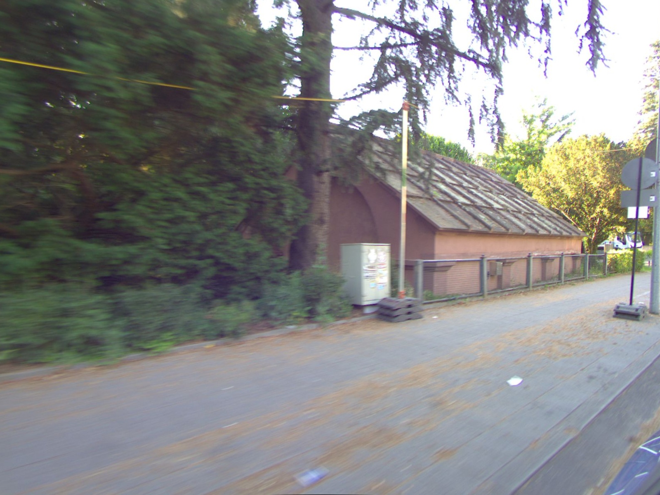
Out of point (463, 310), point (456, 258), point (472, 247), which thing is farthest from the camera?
point (472, 247)

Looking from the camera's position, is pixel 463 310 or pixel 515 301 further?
pixel 515 301

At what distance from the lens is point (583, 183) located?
21.0 m

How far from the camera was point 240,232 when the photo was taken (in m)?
6.48

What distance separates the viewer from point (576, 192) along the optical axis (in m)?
20.4

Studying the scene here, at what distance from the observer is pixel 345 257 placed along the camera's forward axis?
23.6 ft

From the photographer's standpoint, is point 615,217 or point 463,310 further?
point 615,217

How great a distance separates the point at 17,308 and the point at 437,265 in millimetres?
8213

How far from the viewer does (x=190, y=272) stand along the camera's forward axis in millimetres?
6036

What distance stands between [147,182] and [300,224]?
421 centimetres

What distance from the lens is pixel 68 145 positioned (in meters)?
5.03

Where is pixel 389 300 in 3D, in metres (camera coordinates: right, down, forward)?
(0.99, 0.84, 6.83)

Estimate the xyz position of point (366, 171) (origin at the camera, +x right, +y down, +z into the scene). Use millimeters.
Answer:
(588, -1187, 6679)

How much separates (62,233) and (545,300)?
927 centimetres

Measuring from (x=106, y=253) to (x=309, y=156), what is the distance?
13.7 ft

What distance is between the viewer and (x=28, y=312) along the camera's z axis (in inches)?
149

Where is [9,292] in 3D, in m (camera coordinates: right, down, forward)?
(-3.11, 0.42, 3.92)

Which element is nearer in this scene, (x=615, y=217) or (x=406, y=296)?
(x=406, y=296)

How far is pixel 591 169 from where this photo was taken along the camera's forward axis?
19816mm

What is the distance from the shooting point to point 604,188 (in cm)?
1927

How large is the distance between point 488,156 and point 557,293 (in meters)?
37.8

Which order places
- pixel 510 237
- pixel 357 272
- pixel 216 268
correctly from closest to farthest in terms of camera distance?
pixel 216 268, pixel 357 272, pixel 510 237

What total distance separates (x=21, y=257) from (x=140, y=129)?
75.0 inches
